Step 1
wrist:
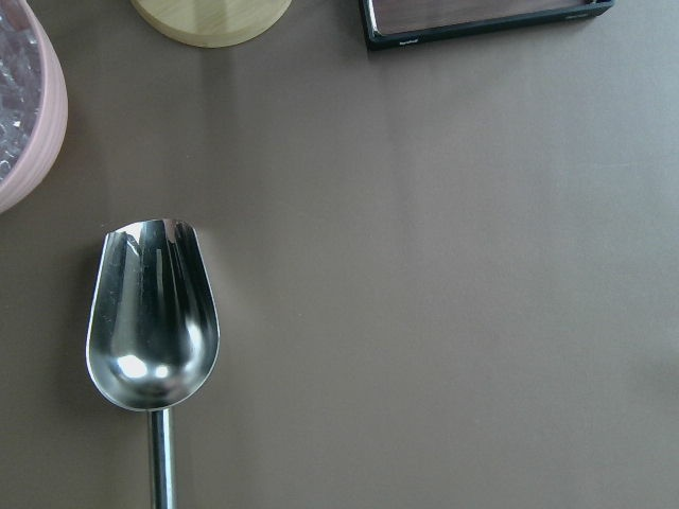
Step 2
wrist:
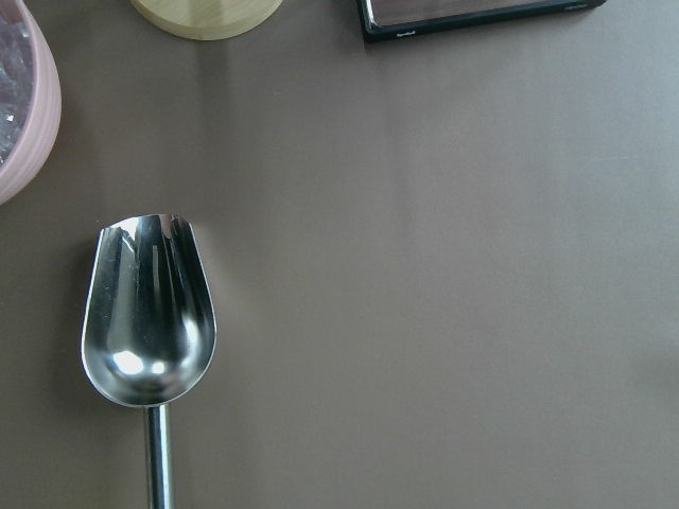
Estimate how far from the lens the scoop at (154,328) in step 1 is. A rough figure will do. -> 38 cm
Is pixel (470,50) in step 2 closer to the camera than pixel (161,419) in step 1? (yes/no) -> no
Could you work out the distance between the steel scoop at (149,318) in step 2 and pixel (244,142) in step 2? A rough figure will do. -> 16 cm
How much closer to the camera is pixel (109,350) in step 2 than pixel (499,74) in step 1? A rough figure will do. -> 6 cm
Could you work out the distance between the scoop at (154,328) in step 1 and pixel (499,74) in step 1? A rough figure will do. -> 35 cm
